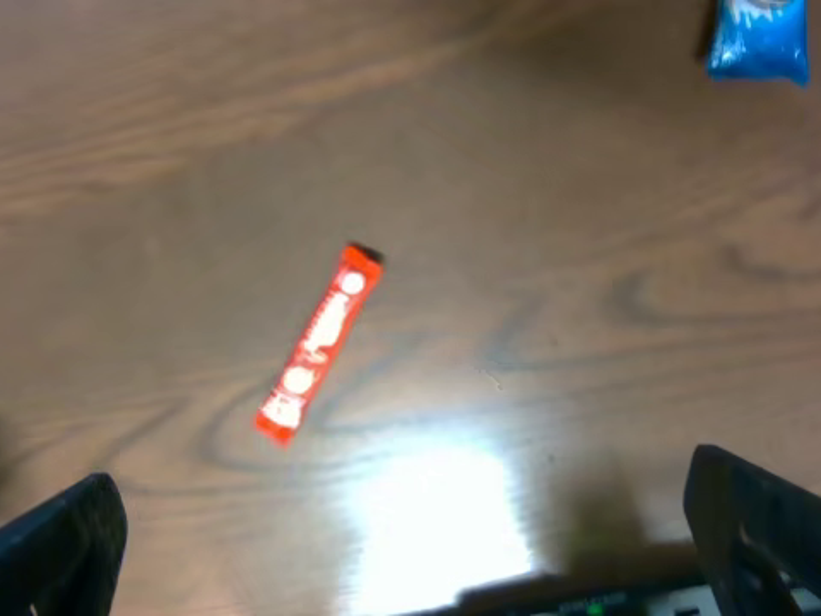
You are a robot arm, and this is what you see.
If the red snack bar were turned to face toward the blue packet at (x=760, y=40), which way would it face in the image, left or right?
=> right
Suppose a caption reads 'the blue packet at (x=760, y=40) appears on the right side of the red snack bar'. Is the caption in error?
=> no
